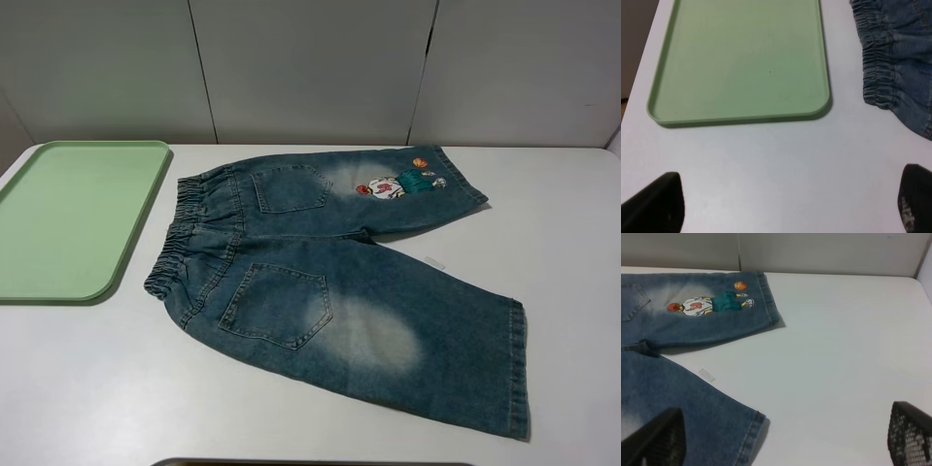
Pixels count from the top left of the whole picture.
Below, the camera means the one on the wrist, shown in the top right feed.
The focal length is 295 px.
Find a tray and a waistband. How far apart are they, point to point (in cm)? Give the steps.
Tray: at (742, 62), depth ≈ 44.1 cm
Waistband: at (877, 62), depth ≈ 41.3 cm
Difference in the image plane ≈ 19.1 cm
Depth difference = 44.1 - 41.3 = 2.8 cm
Total distance = √(difference in the image plane² + depth difference²) = √(19.1² + 2.8²) = 19.3 cm
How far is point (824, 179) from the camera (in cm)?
34.1
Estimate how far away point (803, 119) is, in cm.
38.5
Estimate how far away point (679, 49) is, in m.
0.468
